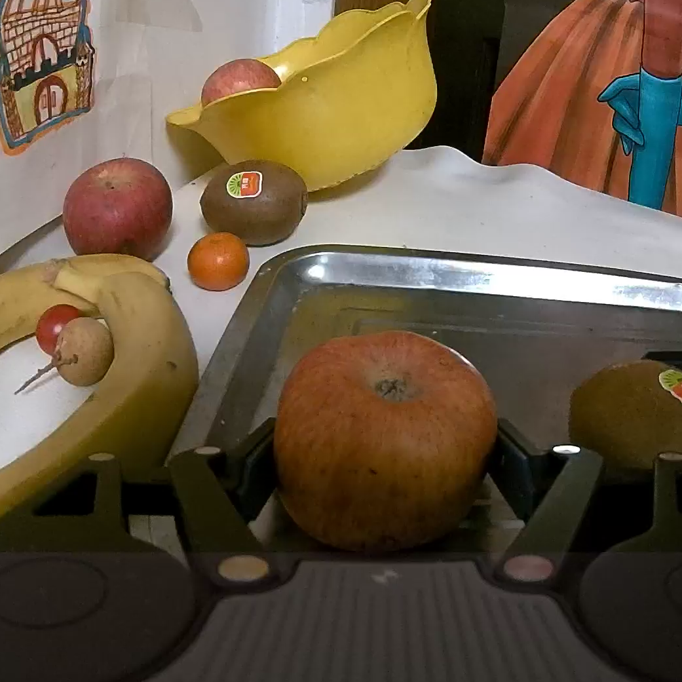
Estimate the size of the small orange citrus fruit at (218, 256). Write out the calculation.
Physical size ≈ 3.1 cm
Opposite edges: (218, 232), (218, 291)
Size in pixels = 291 - 232 = 59 px
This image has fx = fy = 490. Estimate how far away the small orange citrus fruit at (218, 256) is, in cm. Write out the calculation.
Distance from the camera = focal length × physical size / size in pixels = 490 × 3.1 / 59 = 25.7 cm
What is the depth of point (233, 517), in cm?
7.2
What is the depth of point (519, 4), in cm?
57.4
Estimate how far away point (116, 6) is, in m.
0.237
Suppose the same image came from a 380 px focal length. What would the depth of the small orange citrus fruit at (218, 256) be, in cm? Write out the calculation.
Distance from the camera = focal length × physical size / size in pixels = 380 × 3.1 / 59 = 20.0 cm
